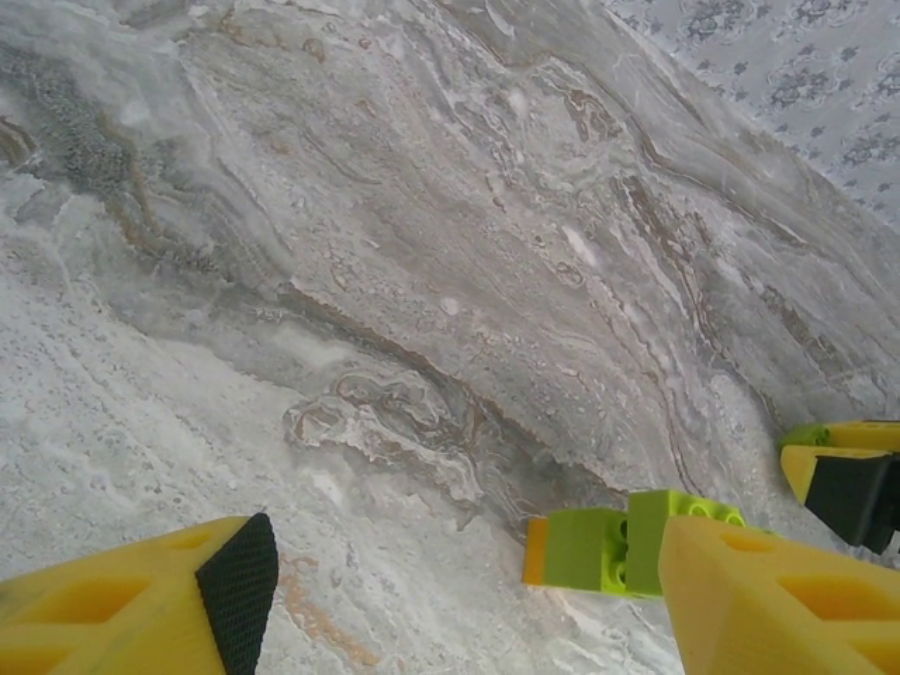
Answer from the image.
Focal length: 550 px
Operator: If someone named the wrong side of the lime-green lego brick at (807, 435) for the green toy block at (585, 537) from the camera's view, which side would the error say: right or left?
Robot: right
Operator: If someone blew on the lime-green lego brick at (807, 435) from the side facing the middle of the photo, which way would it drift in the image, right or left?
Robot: right
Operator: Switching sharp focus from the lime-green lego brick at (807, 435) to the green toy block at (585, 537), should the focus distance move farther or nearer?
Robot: nearer
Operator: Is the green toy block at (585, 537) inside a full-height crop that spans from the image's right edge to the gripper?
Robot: yes
